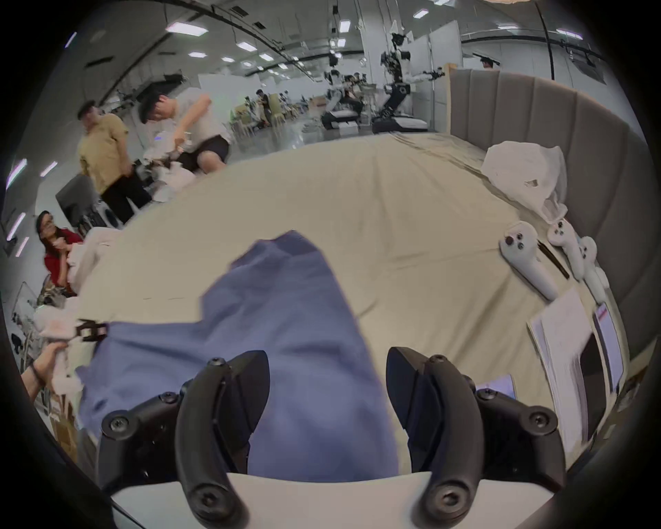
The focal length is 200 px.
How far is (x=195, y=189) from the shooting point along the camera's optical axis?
67.7 cm

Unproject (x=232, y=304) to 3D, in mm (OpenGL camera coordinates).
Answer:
(-131, -53, -238)

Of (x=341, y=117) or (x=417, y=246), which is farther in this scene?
(x=341, y=117)

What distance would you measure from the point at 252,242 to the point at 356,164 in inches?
14.32

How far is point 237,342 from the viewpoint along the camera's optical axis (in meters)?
0.205

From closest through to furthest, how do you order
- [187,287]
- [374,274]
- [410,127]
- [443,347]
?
[443,347]
[374,274]
[187,287]
[410,127]

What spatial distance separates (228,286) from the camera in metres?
0.254

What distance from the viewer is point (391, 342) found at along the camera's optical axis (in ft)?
0.607

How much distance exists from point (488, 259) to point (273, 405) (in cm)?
32.8

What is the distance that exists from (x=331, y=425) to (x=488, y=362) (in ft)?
0.554

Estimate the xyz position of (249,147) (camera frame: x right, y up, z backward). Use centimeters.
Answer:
(-180.4, 258.4, -358.2)

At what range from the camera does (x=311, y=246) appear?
0.968ft

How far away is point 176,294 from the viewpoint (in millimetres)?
278

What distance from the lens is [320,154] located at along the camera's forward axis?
2.035 feet

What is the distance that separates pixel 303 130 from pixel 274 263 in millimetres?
4496

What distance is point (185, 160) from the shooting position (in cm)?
96.1

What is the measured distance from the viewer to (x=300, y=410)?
0.476 ft

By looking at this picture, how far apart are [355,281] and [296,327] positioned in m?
0.091

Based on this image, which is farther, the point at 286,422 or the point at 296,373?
the point at 296,373

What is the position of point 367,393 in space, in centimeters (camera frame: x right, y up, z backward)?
(3.3, -11.6, -15.0)

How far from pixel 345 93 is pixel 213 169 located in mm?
3431

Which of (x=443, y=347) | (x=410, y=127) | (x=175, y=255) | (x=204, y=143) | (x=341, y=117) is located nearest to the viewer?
(x=443, y=347)

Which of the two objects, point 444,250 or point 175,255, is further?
point 175,255
